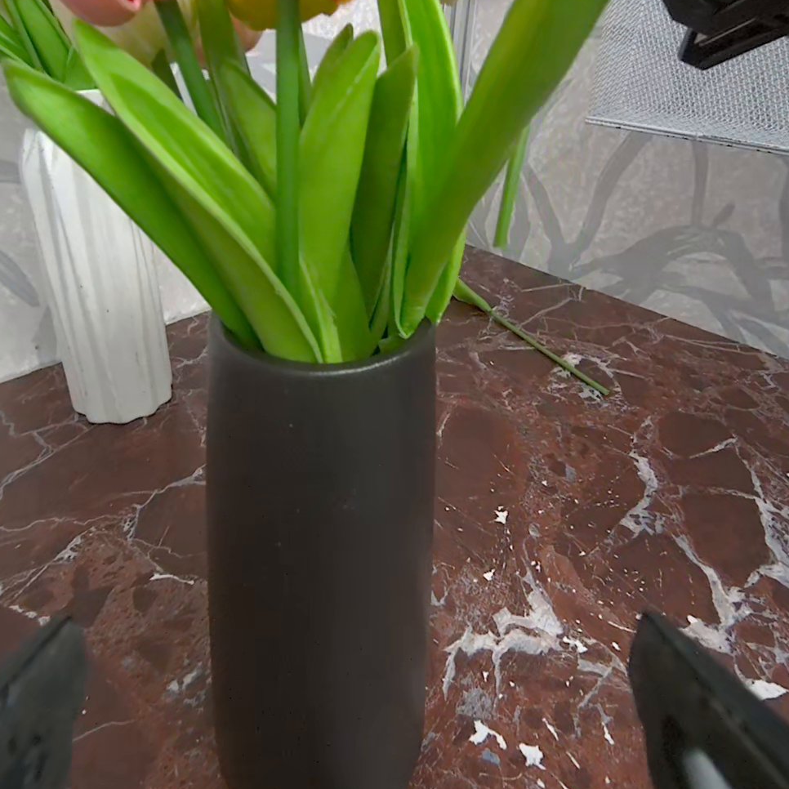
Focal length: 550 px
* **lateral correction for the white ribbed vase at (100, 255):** left: 179 millimeters
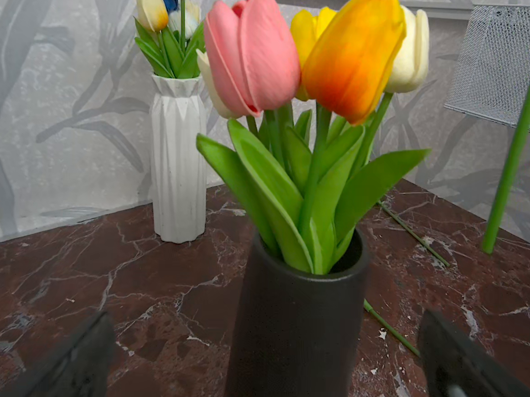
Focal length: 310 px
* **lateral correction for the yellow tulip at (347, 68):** right: 30 millimeters
